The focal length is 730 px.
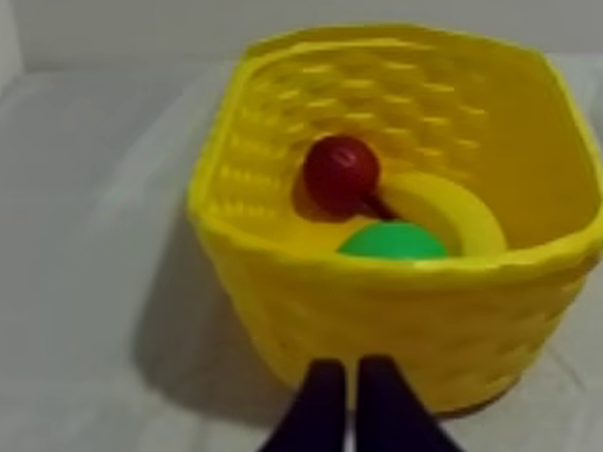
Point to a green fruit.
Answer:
[392, 242]

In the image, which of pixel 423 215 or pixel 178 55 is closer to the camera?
pixel 423 215

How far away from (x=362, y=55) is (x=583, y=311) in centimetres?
20.8

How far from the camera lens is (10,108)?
65.4 centimetres

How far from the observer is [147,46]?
0.701 meters

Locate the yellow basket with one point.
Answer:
(455,317)

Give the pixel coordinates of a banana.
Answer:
[445, 208]

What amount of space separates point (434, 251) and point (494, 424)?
0.295 feet

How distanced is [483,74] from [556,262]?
0.211 m

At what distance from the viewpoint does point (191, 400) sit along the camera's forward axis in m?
0.352

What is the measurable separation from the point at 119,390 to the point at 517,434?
198 millimetres

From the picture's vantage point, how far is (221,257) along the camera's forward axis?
0.935 ft

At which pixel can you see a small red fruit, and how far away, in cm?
[342, 170], 43.8 cm

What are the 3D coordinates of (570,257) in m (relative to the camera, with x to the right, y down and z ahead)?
(0.101, 0.012, 0.263)

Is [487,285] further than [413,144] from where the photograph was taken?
No

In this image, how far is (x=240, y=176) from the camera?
39.0 centimetres

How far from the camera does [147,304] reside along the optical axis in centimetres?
41.2

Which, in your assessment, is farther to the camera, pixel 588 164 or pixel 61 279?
pixel 61 279

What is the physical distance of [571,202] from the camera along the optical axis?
0.332m

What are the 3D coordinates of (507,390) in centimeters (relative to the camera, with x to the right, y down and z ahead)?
(10.0, 8.1, 34.0)

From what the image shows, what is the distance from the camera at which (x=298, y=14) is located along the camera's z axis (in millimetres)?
666
